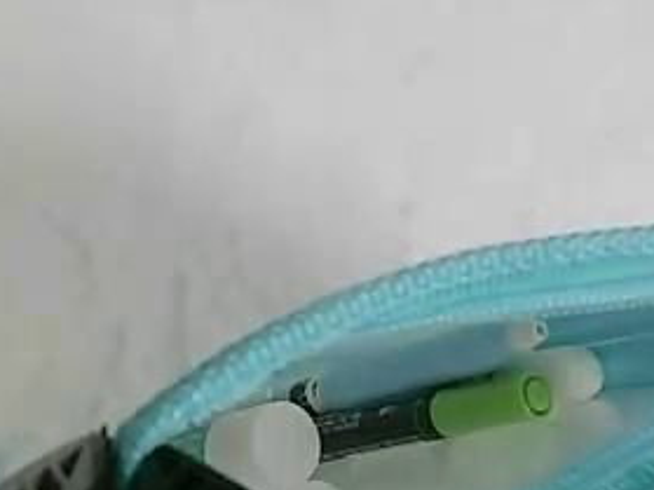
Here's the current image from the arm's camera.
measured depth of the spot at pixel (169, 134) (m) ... 0.37
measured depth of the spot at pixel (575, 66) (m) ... 0.40
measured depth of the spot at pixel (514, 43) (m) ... 0.40
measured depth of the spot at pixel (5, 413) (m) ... 0.33
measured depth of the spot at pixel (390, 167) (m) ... 0.37
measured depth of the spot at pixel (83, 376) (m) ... 0.34
